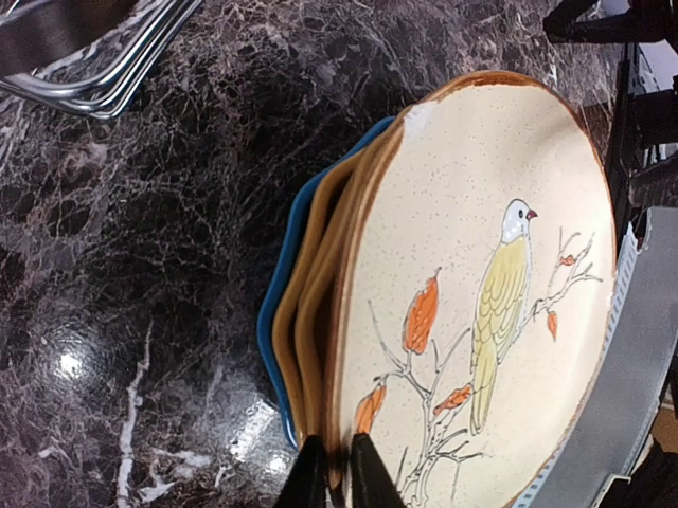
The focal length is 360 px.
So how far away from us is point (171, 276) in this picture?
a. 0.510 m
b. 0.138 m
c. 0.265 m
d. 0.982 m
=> b
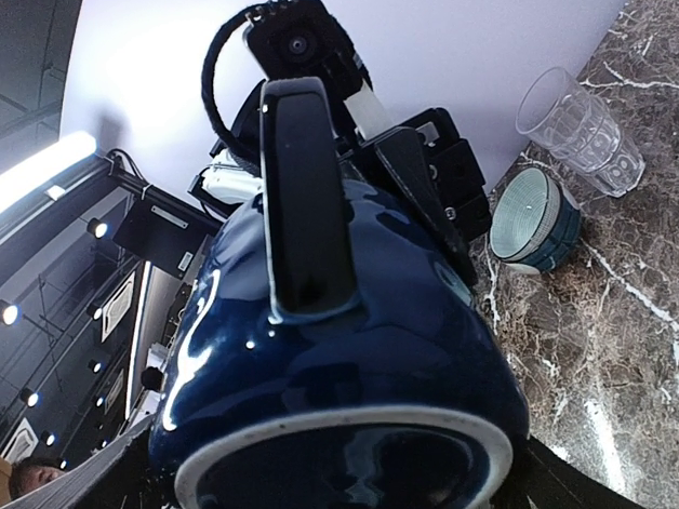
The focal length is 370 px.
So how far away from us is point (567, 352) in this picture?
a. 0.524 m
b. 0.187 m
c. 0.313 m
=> c
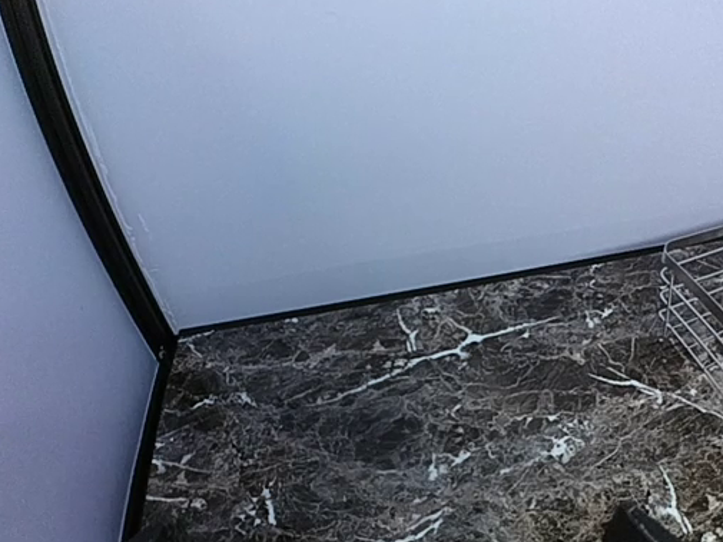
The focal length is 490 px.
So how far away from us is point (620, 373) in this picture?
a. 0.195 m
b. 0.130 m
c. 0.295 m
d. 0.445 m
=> d
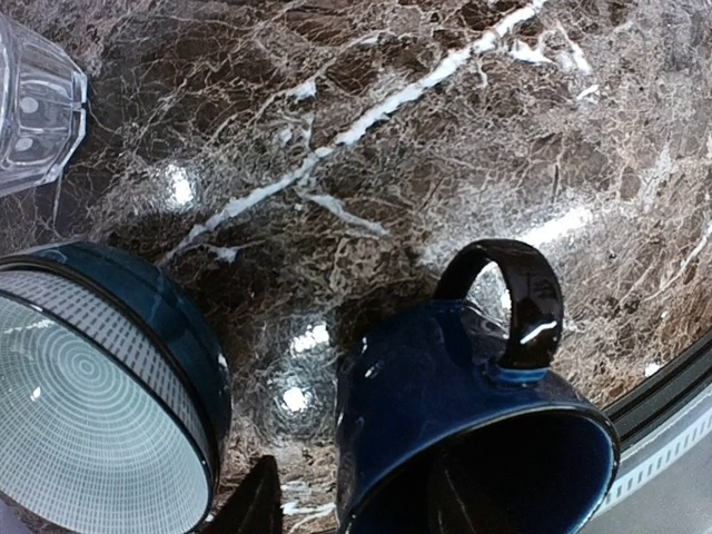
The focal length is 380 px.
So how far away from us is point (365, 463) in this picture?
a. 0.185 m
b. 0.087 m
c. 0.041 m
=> b
